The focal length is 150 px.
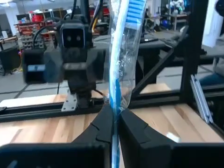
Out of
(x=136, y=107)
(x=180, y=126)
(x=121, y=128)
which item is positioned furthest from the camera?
(x=136, y=107)

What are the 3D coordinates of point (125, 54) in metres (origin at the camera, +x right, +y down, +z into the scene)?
(0.009, -0.020, 0.100)

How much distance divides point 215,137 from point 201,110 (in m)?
0.097

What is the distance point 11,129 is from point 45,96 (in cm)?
20.2

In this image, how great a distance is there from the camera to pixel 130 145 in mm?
70

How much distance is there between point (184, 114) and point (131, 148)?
497 mm

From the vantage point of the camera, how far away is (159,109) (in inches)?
21.26

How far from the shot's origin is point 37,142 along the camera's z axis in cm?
42.3

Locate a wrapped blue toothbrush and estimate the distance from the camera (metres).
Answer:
[120,55], 0.100 metres

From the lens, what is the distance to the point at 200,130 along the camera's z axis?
43.9 cm

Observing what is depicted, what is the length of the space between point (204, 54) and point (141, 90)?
57.2cm

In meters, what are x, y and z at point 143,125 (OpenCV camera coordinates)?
(0.015, 0.020, 0.074)

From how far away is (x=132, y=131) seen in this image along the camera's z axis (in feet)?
0.227

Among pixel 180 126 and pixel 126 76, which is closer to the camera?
pixel 126 76

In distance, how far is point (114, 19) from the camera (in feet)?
0.331

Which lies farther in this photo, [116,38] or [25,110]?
[25,110]

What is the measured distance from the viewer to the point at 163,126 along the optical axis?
0.459m

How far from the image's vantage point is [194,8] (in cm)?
43.3
